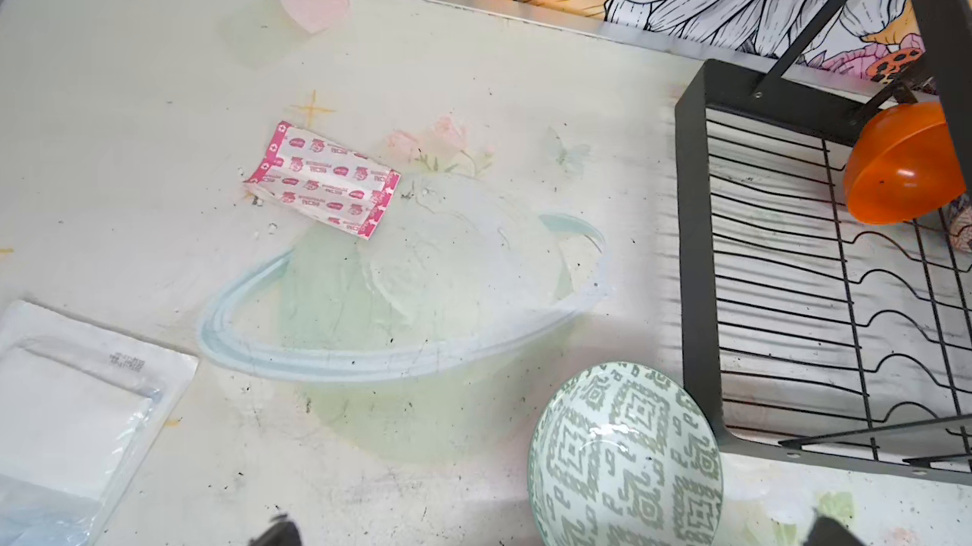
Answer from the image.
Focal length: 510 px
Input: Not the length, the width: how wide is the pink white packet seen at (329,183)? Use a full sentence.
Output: Width-wise, the pink white packet seen at (329,183) comes in at 54 millimetres.
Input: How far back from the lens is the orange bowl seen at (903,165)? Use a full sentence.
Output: The camera's distance to the orange bowl seen at (903,165) comes out to 423 millimetres.
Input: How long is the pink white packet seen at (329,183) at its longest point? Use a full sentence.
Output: Judging from the image, the pink white packet seen at (329,183) is about 89 millimetres long.
